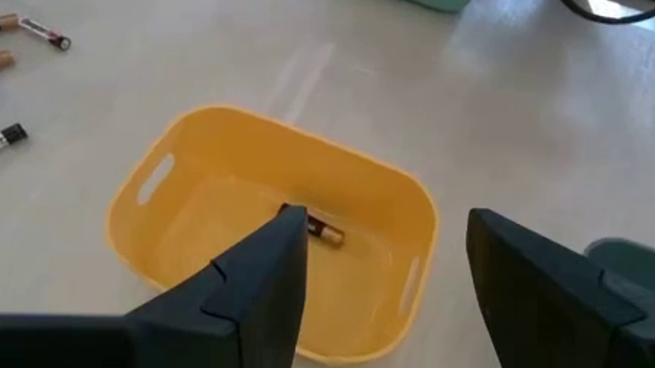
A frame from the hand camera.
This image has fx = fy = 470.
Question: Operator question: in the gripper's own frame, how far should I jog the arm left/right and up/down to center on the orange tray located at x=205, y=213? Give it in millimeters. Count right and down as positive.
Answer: (-89, 83)

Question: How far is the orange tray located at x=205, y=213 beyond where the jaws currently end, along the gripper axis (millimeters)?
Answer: 164

